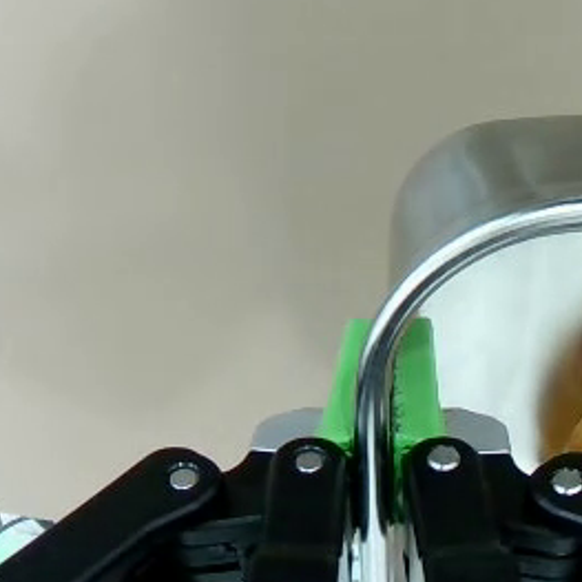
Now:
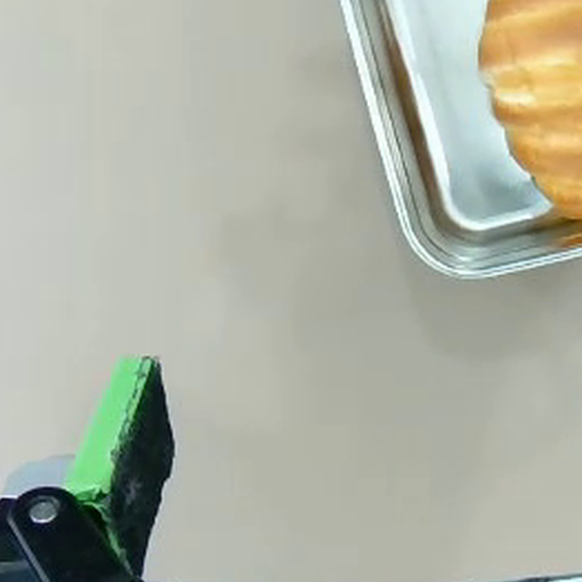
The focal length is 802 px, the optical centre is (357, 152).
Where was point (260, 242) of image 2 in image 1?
[30, 199]
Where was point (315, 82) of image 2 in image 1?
[101, 44]
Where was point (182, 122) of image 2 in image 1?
out of view
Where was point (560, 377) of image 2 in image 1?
[322, 370]
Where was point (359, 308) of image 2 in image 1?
[127, 278]
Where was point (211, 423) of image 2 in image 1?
out of view
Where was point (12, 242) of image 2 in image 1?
out of view
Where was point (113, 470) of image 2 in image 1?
on the gripper
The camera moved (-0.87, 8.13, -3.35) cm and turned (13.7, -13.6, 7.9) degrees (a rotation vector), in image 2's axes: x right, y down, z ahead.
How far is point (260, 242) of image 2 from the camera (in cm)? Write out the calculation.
Same point in image 1: (30, 199)
Lens distortion: too large to triangulate
Depth ≈ 40.8 cm
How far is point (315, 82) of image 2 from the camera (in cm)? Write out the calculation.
Same point in image 1: (101, 44)
Lens distortion: too large to triangulate
Depth ≈ 39.4 cm
